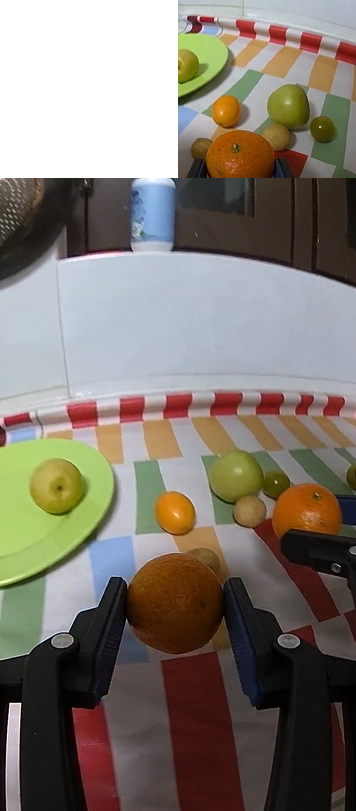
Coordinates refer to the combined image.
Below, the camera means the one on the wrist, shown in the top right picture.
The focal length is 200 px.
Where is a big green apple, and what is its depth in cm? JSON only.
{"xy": [288, 106], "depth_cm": 19.7}
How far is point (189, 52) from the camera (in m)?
0.273
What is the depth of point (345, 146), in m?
0.201
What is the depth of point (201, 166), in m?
0.109
